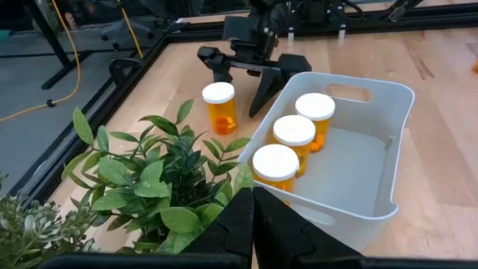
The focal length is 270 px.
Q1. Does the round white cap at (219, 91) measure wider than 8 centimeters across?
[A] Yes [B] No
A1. [B] No

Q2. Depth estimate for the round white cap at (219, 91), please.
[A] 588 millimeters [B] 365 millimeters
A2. [B] 365 millimeters

